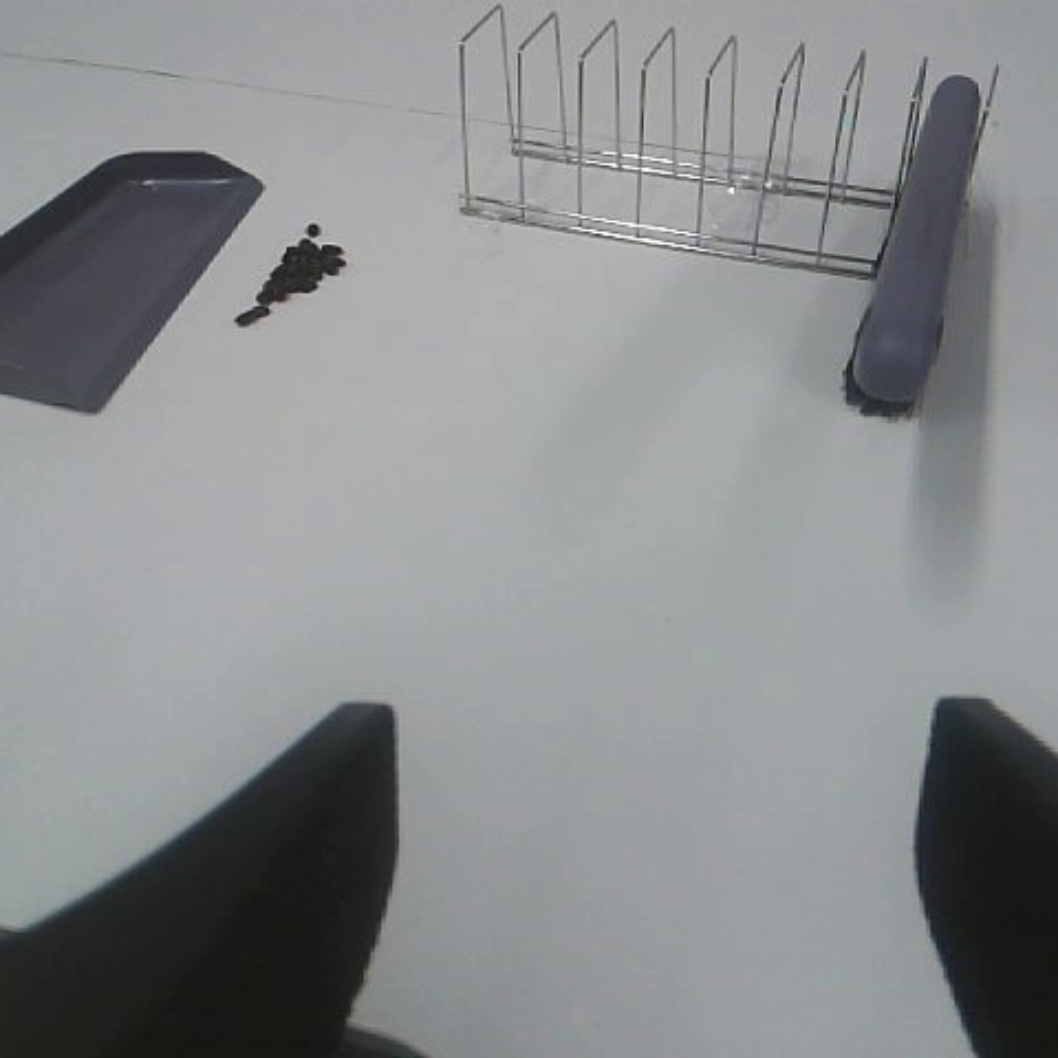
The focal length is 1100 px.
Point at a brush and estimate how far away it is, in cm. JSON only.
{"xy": [915, 232], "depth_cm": 49.8}
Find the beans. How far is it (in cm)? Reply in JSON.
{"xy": [296, 274], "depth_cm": 61.8}
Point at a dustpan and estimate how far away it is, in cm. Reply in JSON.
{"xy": [95, 270], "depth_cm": 61.3}
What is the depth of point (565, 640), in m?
0.444
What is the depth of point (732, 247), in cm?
65.2
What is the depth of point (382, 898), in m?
0.112
